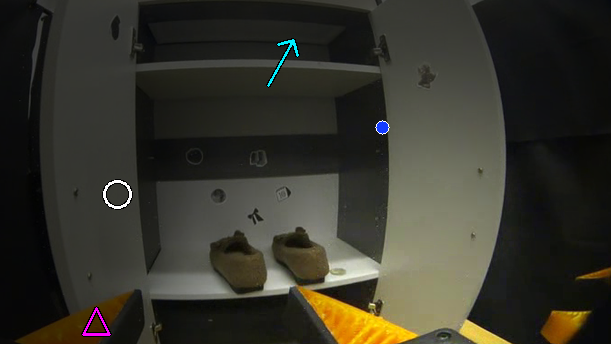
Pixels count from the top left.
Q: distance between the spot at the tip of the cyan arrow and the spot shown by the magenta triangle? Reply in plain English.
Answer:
Just about 796 millimeters.
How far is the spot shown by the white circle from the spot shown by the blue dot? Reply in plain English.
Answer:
It comes to 509 millimeters.
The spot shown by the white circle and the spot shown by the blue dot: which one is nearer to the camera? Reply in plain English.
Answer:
The spot shown by the white circle sits closer.
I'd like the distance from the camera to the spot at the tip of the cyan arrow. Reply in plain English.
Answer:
I'd estimate 719 millimeters.
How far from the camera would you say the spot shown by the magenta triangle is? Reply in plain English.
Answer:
Roughly 88 millimeters from the viewpoint.
